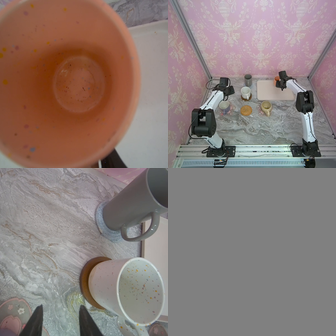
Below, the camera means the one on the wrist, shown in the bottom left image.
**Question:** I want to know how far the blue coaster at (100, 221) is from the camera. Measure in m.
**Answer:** 0.290m, roughly.

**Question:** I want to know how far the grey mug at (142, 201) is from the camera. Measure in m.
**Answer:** 0.209m, roughly.

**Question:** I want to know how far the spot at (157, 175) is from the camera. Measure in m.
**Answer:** 0.230m, roughly.

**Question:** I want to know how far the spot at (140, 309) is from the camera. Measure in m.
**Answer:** 0.207m, roughly.

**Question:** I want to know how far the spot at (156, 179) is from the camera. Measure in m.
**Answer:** 0.234m, roughly.

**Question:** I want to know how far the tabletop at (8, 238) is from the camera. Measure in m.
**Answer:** 0.192m, roughly.

